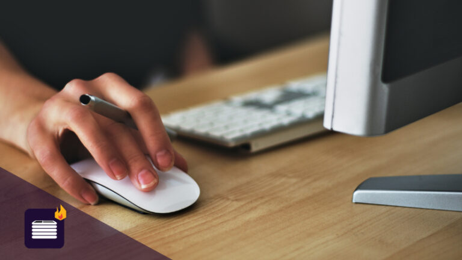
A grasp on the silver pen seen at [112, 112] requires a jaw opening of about 12 mm.
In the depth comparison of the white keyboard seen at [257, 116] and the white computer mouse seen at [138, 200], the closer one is the white computer mouse.
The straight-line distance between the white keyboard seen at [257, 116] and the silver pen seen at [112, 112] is 196 mm.
